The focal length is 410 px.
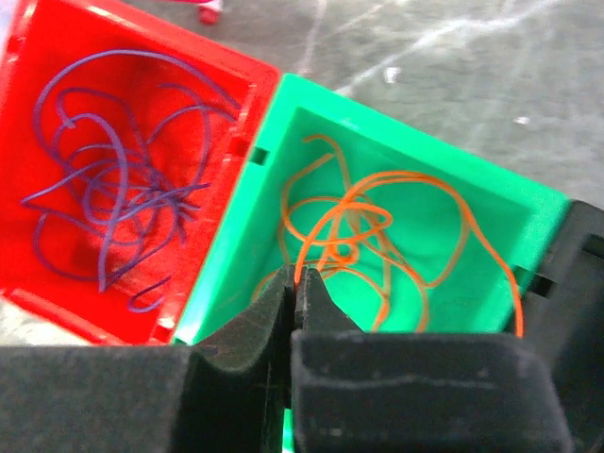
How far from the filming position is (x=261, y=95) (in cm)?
16.5

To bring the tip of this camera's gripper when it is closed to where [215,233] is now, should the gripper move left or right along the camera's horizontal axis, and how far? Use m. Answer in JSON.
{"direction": "left", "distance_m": 0.036}

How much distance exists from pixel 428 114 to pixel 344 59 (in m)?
0.057

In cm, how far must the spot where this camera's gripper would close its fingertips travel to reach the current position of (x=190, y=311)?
5.8

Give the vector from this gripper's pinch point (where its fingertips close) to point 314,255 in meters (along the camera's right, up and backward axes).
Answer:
(0.008, 0.001, -0.094)

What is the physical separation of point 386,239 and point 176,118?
14.5 cm

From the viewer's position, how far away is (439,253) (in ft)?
0.761

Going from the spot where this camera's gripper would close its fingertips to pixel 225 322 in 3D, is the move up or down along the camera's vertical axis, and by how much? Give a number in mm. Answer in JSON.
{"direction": "down", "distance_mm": 31}

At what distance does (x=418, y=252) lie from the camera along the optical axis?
234mm

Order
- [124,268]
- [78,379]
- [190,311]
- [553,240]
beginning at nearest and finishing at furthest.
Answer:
1. [78,379]
2. [553,240]
3. [190,311]
4. [124,268]

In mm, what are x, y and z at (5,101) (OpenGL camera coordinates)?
(-132, 56, -185)

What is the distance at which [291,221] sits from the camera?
0.244 m

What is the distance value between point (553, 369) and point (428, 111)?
0.163 metres

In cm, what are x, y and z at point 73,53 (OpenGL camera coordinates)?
(-10.9, 8.3, -19.8)

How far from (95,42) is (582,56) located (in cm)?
25.0

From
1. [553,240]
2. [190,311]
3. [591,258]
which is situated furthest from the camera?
[591,258]

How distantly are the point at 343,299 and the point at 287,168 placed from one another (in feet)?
0.300

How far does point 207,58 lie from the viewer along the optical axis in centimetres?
16.7

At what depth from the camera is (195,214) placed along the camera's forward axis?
25.6 centimetres

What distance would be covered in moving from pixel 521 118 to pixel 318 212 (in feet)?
0.408

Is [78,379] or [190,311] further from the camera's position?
[190,311]

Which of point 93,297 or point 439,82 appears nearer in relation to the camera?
point 439,82

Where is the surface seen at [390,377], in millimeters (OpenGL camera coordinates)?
(7, -12, -31)

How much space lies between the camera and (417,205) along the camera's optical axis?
0.760 ft

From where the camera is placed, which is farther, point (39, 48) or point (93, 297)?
point (93, 297)

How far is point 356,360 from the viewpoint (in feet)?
0.106

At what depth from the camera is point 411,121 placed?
23.1 cm
